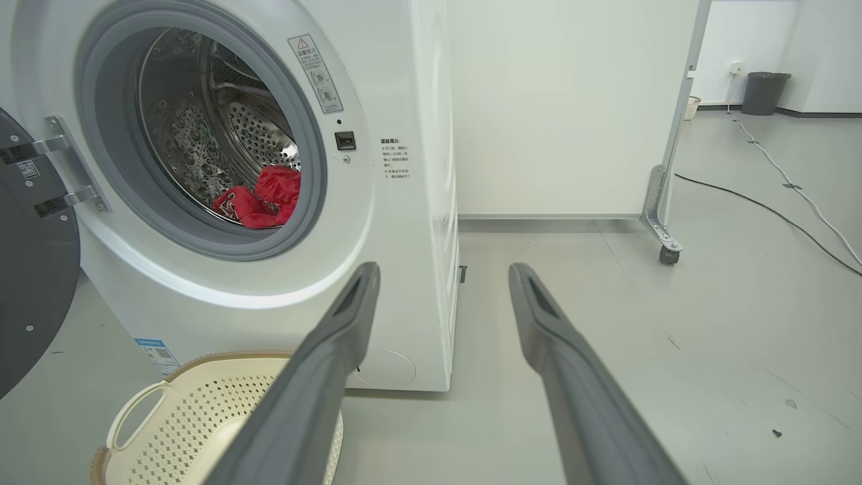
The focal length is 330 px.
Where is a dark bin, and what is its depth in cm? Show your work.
Pixel: (764, 93)
Edge pixels: (746, 89), (781, 96)
Size in pixels = sqrt((781 - 746)^2 + (96 - 89)^2) = 36 px
True size ≈ 22.5 cm
Distance from the camera = focal length * true size / size in pixels = 330 * 22.5 / 36 = 206.2 cm
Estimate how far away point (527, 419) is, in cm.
56.5
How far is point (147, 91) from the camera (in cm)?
48.4
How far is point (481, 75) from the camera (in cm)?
84.0
